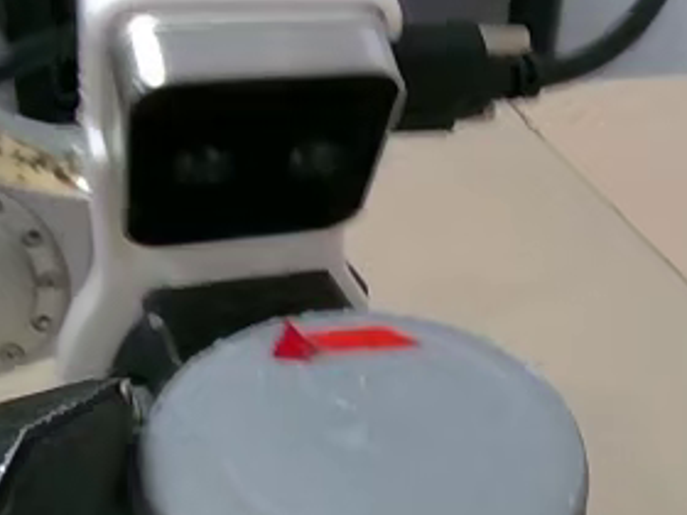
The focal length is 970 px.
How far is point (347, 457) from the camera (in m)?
0.10
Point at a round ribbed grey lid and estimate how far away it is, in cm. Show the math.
Location: (371, 511)
Opposite edges: (145, 492), (585, 492)
Size in pixels = 585 − 145 = 440 px
Physical size ≈ 4.2 cm
Distance = focal length × physical size / size in pixels = 970 × 4.2 / 440 = 9.3 cm
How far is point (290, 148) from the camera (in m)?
0.15
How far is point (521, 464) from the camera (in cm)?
9.7
